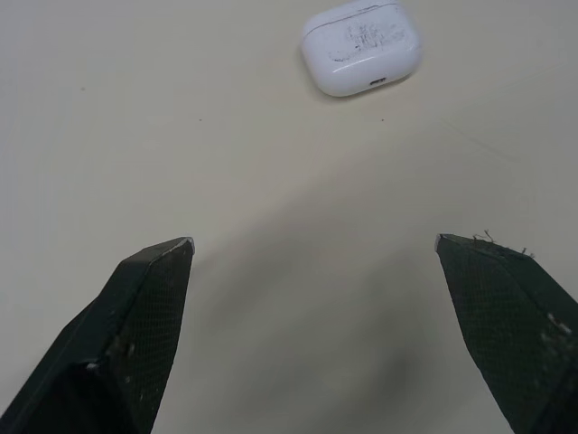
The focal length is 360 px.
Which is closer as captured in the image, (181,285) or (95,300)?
(95,300)

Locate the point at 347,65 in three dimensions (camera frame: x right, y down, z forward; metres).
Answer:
(0.024, -0.063, 0.149)

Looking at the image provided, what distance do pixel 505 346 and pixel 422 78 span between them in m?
0.13

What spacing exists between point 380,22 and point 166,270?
0.449 ft

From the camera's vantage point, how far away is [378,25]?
0.496ft

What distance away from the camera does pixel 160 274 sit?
7.6cm

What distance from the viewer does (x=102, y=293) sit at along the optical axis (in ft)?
0.21

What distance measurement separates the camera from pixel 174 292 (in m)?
0.09

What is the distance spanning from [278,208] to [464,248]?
0.248ft

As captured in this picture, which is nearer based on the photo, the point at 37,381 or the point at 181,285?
the point at 37,381

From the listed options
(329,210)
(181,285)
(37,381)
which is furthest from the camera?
(329,210)

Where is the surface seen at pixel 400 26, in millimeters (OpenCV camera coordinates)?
(47, -81, 151)

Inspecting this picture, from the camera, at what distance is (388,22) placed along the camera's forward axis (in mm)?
151

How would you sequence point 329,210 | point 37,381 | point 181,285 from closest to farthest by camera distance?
point 37,381, point 181,285, point 329,210

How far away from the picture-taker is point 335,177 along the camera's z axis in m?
0.15

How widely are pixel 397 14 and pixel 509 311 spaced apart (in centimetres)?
13.5

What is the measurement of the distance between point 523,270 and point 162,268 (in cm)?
7.5

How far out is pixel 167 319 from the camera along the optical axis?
0.257 feet

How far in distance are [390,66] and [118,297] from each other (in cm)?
13.7

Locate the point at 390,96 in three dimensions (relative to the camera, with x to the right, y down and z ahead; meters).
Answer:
(0.046, -0.055, 0.161)

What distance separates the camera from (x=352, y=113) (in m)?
0.16

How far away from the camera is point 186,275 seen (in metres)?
0.10
